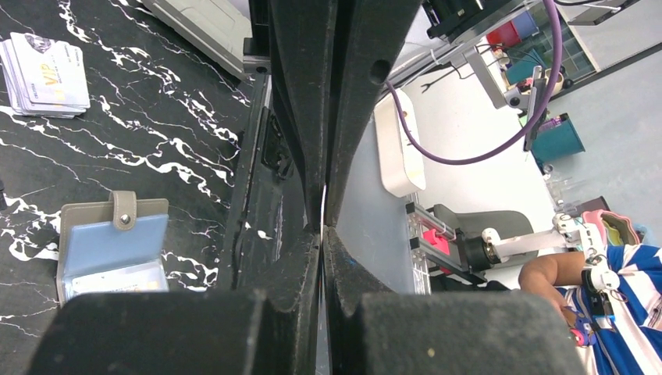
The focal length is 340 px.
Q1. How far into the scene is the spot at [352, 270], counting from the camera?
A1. 9.2 cm

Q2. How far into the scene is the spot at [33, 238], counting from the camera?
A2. 32.7 cm

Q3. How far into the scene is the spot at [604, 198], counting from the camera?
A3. 207.0 cm

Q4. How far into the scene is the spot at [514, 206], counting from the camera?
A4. 225.3 cm

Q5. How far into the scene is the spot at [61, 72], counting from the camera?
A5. 38.8 cm

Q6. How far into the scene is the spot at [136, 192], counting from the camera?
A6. 41.8 cm

